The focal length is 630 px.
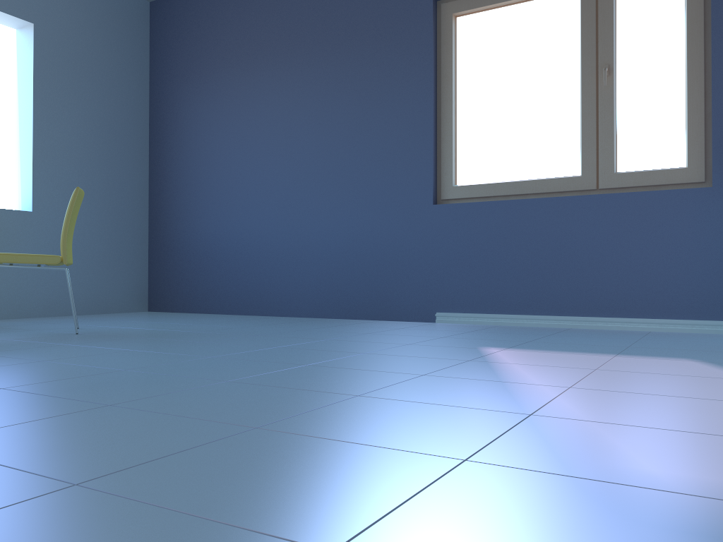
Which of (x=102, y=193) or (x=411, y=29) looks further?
(x=102, y=193)

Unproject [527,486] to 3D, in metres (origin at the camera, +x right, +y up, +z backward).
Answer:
(0.21, -0.27, -0.79)

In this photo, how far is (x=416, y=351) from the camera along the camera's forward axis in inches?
89.9

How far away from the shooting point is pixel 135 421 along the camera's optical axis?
1148 millimetres

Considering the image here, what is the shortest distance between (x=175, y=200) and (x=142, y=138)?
0.59 meters

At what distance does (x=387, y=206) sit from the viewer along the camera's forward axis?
3943 millimetres

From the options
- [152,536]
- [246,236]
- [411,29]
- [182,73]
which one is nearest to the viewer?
[152,536]

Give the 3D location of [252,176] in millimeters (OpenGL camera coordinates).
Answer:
(-783, 682, -4495)

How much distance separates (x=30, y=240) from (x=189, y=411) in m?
3.51

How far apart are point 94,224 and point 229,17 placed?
1.82 meters

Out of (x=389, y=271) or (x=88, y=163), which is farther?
(x=88, y=163)

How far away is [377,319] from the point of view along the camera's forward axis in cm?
397

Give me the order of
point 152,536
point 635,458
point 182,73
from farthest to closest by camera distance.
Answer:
point 182,73 > point 635,458 > point 152,536

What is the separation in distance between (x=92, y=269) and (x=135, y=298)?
0.44 metres

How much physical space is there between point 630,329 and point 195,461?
2822 millimetres

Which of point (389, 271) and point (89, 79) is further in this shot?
point (89, 79)

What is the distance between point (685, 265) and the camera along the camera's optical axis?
310 centimetres

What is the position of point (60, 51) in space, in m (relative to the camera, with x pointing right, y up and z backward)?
(-2.10, 1.53, -4.37)

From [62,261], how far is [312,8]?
2413 mm

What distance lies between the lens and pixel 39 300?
4232 mm

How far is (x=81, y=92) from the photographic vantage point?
4.52m

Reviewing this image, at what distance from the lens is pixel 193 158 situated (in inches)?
189

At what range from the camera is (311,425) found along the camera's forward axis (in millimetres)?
1122
